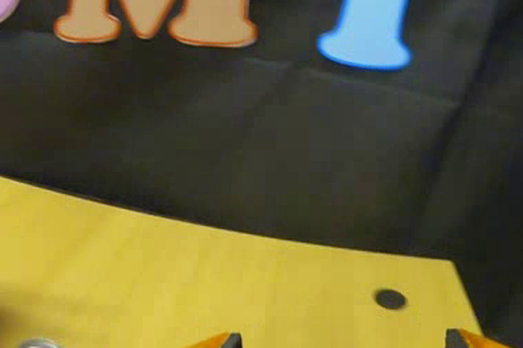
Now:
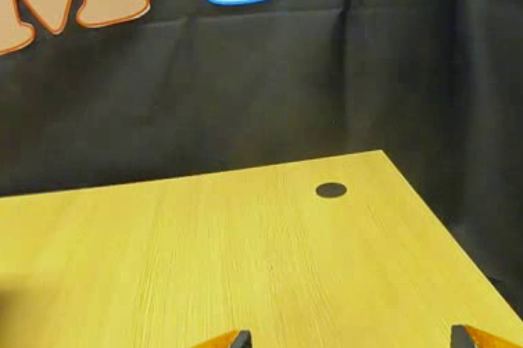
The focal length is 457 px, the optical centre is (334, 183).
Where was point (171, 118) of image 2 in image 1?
[239, 167]
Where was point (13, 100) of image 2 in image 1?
[75, 92]
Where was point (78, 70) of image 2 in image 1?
[156, 83]
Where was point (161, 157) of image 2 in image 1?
[214, 203]
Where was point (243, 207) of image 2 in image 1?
[289, 295]
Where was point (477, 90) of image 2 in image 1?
out of view
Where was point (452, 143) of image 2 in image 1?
[518, 260]
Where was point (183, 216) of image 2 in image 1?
[220, 288]
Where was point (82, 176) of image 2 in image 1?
[122, 198]
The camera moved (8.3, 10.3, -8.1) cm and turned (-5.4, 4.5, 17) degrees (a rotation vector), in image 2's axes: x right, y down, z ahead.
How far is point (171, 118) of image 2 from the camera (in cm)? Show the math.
In image 1: (239, 167)
Lens distortion: too large to triangulate
Estimated depth ≈ 88.8 cm
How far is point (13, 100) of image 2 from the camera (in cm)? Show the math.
In image 1: (75, 92)
Lens distortion: too large to triangulate
Estimated depth ≈ 75.4 cm
